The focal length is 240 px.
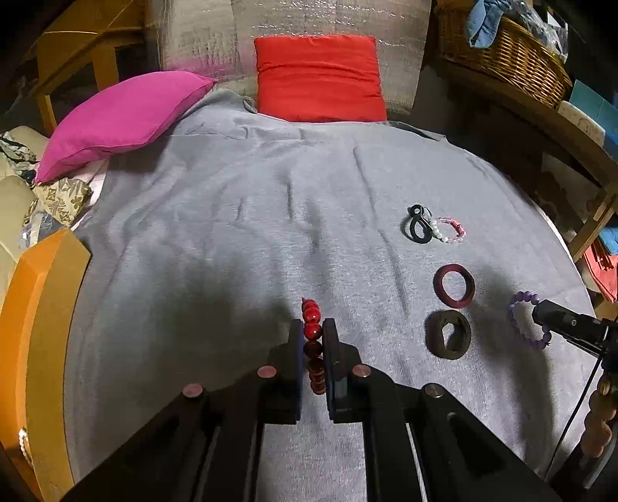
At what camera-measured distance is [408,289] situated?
0.214 m

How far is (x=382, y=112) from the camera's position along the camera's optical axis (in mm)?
608

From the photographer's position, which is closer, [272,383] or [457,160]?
[272,383]

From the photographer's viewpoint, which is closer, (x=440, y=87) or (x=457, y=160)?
(x=457, y=160)

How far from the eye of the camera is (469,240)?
26.0 centimetres

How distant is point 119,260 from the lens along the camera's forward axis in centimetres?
22.9

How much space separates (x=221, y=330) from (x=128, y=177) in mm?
391

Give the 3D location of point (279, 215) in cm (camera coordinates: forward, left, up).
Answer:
(27.7, 3.4, 6.0)

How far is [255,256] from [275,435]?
169 millimetres

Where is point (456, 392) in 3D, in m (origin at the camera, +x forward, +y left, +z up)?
(0.151, -0.125, -0.108)

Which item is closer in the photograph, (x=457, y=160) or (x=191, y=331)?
(x=191, y=331)

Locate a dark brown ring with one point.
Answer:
(448, 340)

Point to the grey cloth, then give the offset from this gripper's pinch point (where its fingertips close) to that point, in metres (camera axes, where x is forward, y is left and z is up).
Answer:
[232,239], offset (0.123, 0.084, 0.063)

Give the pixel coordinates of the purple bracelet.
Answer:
(527,321)

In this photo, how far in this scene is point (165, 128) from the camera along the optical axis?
0.316 metres

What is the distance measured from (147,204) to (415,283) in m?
0.388

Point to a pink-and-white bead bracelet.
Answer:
[450,230]

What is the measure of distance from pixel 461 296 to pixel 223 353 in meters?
0.235

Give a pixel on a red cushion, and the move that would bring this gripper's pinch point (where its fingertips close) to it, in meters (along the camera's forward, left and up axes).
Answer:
(321, 77), offset (0.418, -0.039, 0.598)

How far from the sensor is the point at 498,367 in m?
0.160

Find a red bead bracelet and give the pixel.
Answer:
(311, 323)

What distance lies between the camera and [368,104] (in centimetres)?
58.2

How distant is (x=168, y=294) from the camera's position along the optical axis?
0.688 ft
